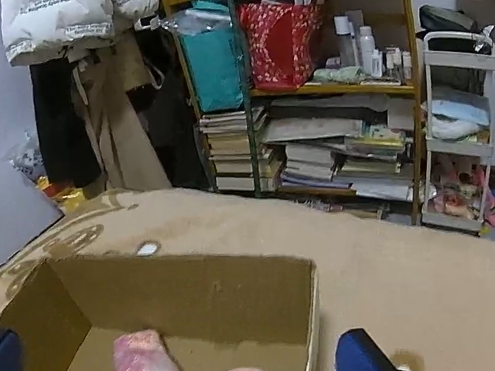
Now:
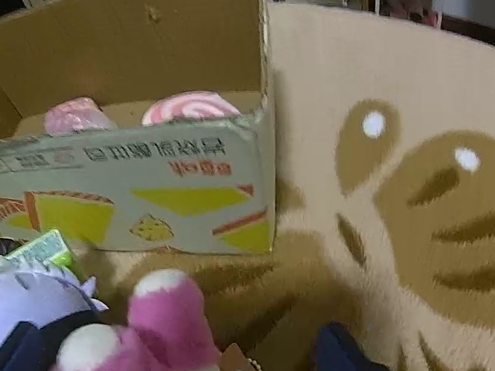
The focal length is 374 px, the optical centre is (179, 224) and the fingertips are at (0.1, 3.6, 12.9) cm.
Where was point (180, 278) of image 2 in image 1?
out of view
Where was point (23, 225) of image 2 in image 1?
out of view
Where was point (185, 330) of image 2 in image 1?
out of view
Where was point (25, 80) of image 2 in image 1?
[98, 303]
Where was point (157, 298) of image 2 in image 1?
out of view
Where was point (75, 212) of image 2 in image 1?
out of view
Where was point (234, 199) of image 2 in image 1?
out of view
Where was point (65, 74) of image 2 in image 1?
[135, 308]
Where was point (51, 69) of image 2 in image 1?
[122, 302]
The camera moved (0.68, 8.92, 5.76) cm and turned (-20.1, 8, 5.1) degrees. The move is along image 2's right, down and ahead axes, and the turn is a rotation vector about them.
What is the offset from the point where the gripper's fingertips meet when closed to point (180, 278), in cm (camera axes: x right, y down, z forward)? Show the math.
In image 1: out of view, so can't triangulate
Estimated depth ≈ 13.3 cm
Right of the camera = (x - centre x) · depth / focal length = (180 - 179) · 13.3 / 374 = 0.0 cm
Down from the camera = (y - centre y) · depth / focal length = (278 - 224) · 13.3 / 374 = 1.9 cm
Offset = (right, down, depth) - fingertips = (0.0, 1.9, 13.3) - (0.1, 3.6, 12.9) = (-0.1, -1.7, 0.4) cm
If I closed now, would that point be between the fingertips? maybe
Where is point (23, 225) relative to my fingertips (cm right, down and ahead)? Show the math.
In image 1: out of view, so can't triangulate
Estimated depth ≈ 22.0 cm
Right of the camera ≈ -9.8 cm
Down from the camera ≈ 0.1 cm
Offset = (right, down, depth) - fingertips = (-9.8, 0.1, 22.0) - (0.1, 3.6, 12.9) = (-9.9, -3.5, 9.1) cm
If I closed now, would that point be between the fingertips? no
